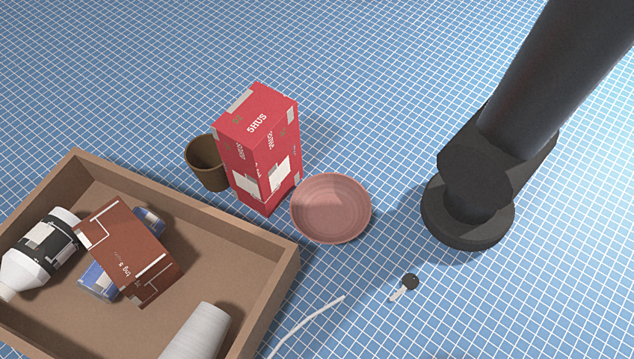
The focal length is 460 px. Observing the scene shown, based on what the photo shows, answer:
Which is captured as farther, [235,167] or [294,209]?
[294,209]

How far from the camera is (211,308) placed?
0.58 metres

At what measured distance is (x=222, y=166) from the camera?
0.68 metres

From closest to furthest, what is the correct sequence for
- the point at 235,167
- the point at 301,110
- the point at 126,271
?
the point at 126,271
the point at 235,167
the point at 301,110

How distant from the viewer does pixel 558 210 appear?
709mm

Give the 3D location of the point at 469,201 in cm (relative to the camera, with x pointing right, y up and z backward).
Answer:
(19.3, -2.8, -58.4)

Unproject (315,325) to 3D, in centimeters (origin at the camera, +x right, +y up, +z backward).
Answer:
(-0.3, -19.7, -62.3)

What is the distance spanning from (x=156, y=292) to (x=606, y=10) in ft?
1.94

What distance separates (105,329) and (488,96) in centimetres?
72.1

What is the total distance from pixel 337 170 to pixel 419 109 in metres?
0.20

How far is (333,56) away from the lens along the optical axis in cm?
89.7

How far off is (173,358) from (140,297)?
0.11 m

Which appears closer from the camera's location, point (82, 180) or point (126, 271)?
point (126, 271)

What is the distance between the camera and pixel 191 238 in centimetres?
69.2

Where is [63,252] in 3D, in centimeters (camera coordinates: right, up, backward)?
(-34.8, -10.0, -63.7)

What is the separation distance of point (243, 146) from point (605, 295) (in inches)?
20.97

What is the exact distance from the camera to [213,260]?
67.3 cm

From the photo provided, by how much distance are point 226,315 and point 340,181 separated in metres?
0.27

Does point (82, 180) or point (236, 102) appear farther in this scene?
point (82, 180)

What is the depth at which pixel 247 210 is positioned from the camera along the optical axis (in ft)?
2.36

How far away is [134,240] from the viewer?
60.4 cm

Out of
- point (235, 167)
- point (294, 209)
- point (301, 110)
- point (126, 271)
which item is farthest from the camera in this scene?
point (301, 110)

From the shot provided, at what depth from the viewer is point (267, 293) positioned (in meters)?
0.57
